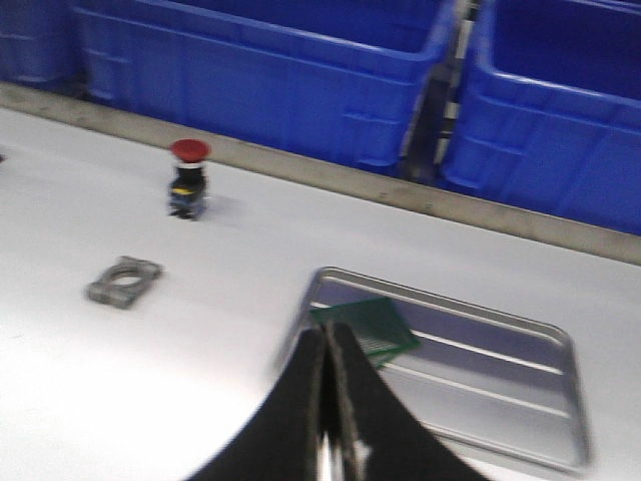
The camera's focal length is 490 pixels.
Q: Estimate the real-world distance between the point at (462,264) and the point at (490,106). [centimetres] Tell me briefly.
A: Approximately 15.9 centimetres.
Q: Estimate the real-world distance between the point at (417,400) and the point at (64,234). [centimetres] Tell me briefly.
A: Approximately 34.6 centimetres.
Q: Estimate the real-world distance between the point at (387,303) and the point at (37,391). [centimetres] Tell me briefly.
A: Approximately 27.2 centimetres.
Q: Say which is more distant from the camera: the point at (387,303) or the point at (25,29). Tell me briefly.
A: The point at (25,29) is farther.
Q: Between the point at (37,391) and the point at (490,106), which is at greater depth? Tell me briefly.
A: I'd go with the point at (490,106).
